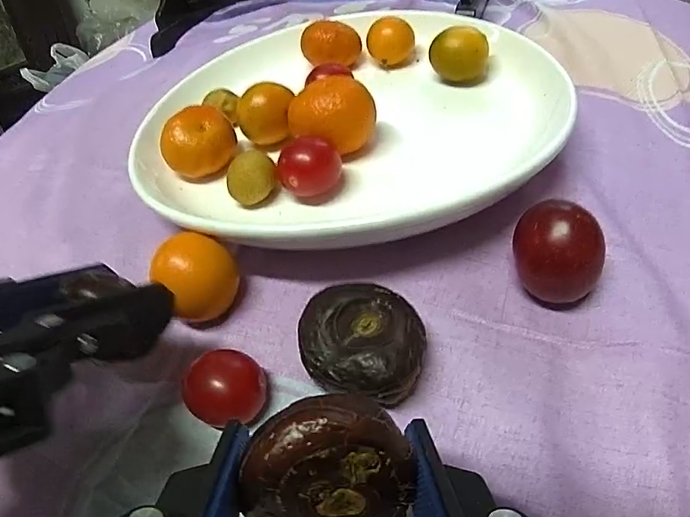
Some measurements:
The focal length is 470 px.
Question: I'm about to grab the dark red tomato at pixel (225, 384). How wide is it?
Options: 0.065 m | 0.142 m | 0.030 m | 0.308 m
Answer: 0.030 m

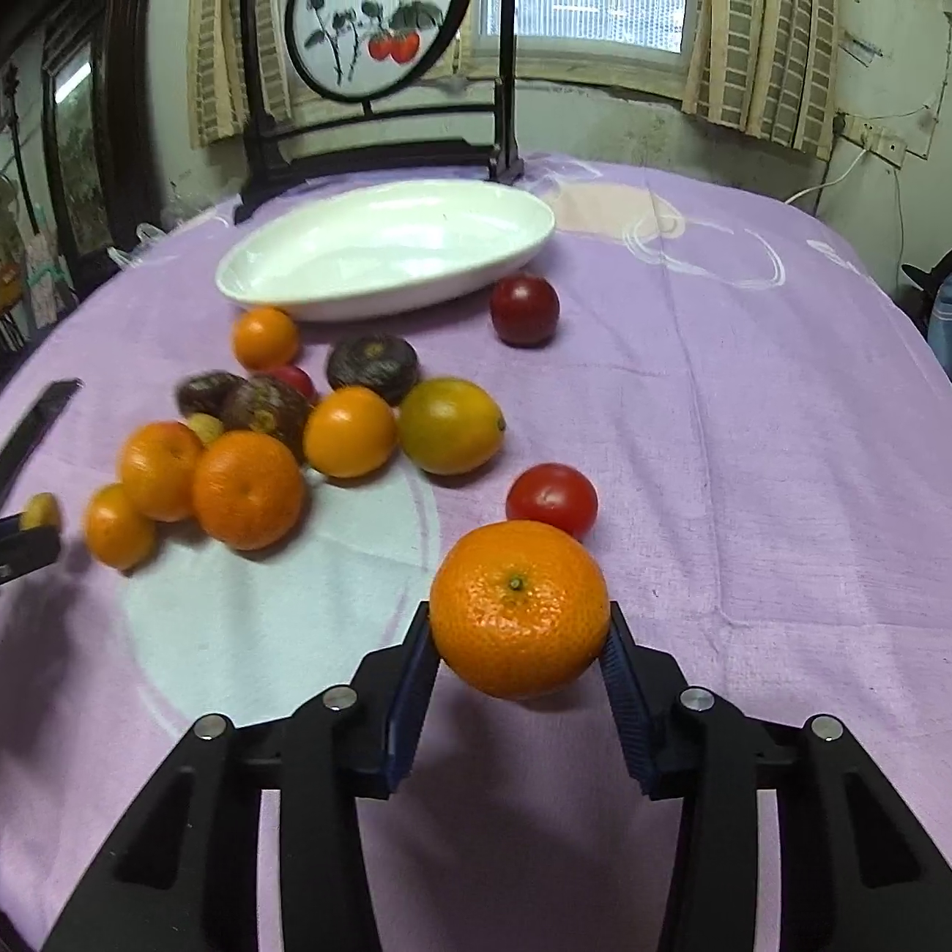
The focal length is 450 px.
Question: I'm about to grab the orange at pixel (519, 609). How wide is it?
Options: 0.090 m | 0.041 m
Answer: 0.041 m

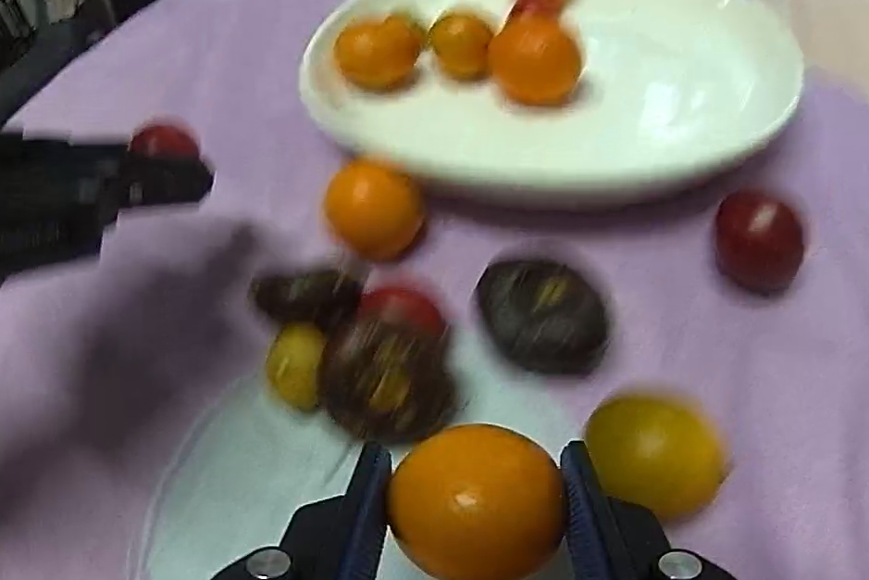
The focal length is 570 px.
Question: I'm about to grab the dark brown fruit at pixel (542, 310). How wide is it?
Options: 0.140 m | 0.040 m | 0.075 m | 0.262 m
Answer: 0.040 m

